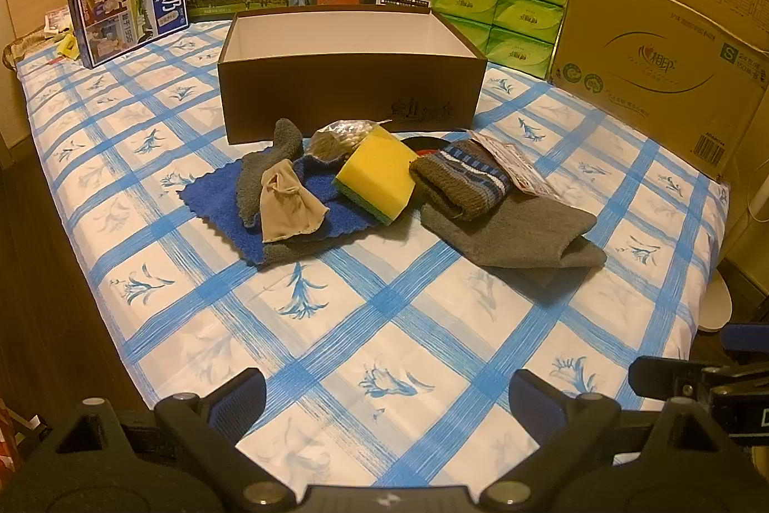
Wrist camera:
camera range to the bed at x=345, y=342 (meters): 0.344
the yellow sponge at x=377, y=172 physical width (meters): 0.070
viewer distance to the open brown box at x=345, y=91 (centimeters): 48.3
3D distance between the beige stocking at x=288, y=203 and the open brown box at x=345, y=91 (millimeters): 203
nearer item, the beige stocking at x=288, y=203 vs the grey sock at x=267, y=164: beige stocking
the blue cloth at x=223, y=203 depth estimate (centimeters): 41.0
